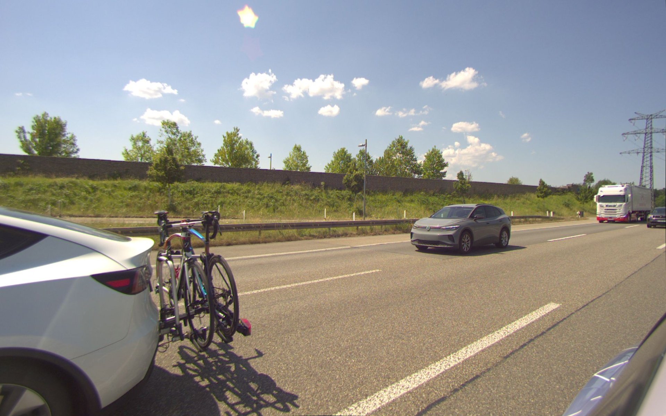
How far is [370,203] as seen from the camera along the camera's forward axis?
42.6 m

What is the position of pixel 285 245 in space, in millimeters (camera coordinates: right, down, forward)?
(-1596, 1505, 12902)

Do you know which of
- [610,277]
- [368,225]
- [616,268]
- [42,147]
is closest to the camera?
[610,277]

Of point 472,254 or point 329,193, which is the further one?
point 329,193

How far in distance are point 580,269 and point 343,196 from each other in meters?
33.8

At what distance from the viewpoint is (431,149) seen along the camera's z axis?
65.9m

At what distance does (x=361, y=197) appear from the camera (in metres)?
42.9

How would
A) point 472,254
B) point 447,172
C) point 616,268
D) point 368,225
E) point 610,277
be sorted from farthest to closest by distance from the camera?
point 447,172, point 368,225, point 472,254, point 616,268, point 610,277

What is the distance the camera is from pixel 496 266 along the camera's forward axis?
8.49 metres

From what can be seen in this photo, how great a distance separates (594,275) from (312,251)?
741 centimetres

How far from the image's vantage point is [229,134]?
125 feet

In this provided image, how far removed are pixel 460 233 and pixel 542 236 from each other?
8836 millimetres

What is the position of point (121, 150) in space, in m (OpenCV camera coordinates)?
(-32.48, -8.01, 53.96)

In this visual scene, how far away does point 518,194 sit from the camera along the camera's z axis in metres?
62.6

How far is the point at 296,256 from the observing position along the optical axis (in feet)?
33.1

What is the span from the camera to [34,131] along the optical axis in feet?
97.9

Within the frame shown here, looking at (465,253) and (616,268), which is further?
(465,253)

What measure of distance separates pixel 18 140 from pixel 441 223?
119ft

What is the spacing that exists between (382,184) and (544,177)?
34899 mm

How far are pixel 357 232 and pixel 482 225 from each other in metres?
7.35

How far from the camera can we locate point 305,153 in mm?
66658

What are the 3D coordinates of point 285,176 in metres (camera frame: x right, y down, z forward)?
(-5.01, -3.02, 39.98)
